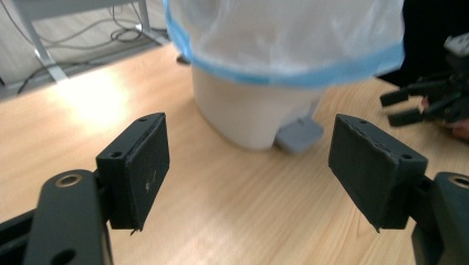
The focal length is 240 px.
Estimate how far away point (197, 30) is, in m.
0.235
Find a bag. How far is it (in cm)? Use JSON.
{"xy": [311, 44], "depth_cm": 20.8}
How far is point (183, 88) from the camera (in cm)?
42.6
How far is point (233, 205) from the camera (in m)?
0.276
